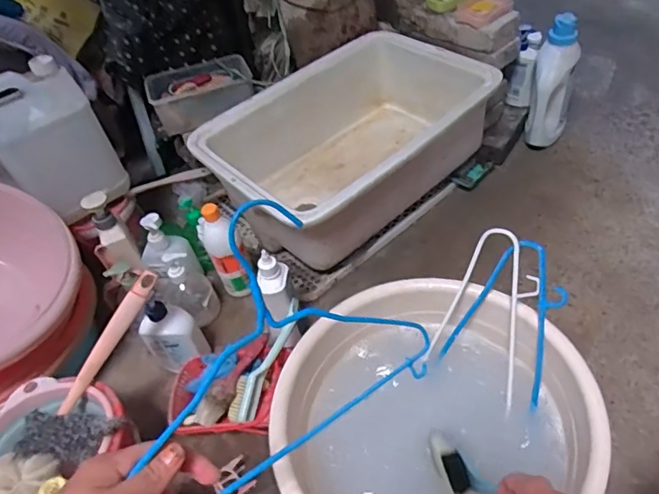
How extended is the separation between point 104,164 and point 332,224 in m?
0.449

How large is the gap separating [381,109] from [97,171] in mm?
701

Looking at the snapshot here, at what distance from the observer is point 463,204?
43.44 inches

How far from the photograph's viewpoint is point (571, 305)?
0.893m

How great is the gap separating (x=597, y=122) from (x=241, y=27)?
3.137 feet

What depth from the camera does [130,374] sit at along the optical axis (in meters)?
0.947

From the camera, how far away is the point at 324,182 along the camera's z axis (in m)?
1.149

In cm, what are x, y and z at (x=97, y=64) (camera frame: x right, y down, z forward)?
(-53.6, -42.4, 120.2)

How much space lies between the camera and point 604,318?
0.873 metres

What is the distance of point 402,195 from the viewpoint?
39.18 inches

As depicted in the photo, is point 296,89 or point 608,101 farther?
point 608,101

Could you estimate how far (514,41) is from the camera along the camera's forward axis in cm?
110.1

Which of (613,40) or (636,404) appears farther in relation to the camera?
(613,40)

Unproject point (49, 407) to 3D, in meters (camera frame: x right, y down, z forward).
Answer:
(-0.383, 0.222, 0.719)

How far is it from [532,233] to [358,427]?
653 millimetres

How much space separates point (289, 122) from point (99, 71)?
0.469 metres

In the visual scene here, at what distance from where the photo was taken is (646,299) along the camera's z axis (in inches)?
34.59

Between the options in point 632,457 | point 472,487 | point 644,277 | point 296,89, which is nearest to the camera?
point 472,487

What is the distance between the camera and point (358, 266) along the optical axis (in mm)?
1027

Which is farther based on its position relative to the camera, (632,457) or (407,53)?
(407,53)

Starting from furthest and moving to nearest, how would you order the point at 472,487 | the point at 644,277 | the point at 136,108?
the point at 136,108 → the point at 644,277 → the point at 472,487

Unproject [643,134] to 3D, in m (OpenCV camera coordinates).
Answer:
(0.778, -0.278, 1.178)

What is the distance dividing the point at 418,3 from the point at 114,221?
839 millimetres
